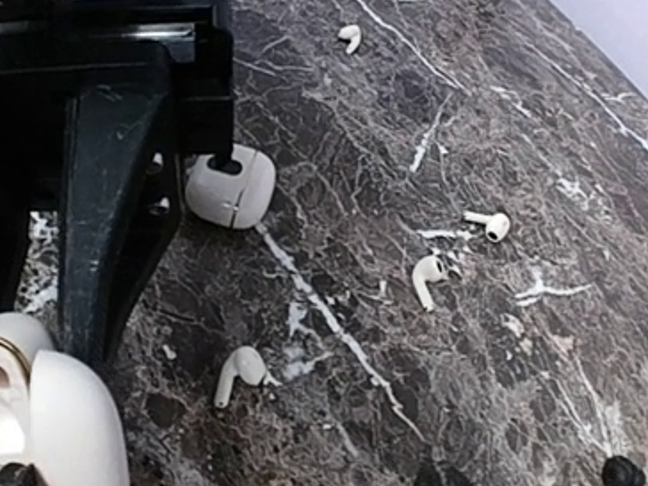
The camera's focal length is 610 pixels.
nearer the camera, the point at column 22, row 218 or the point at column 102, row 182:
The point at column 102, row 182
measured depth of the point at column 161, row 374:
25.9 cm
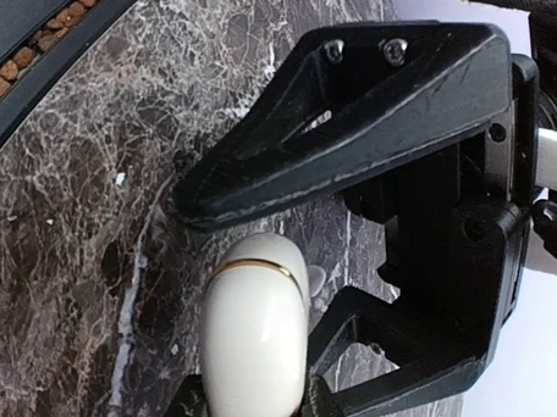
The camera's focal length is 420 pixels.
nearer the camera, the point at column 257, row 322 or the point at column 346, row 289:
The point at column 257, row 322
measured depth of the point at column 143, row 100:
16.1 cm
